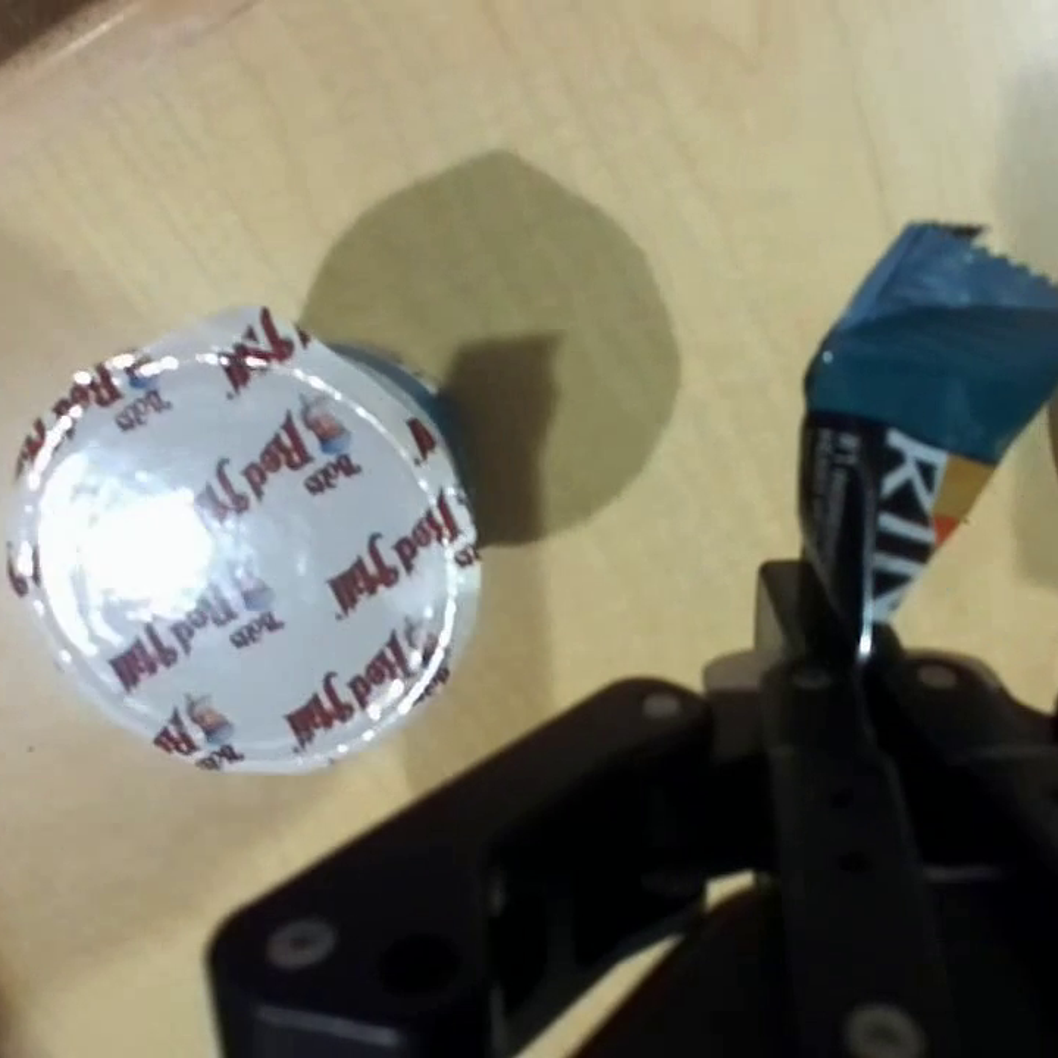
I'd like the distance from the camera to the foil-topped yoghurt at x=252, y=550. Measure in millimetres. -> Estimated at 221 mm.
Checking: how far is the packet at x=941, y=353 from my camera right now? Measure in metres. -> It's about 0.140 m away.
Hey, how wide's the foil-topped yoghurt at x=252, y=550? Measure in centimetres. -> About 9.5 cm.
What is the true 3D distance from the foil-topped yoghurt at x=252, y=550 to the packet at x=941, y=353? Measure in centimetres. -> Straight line: 14.5 cm.
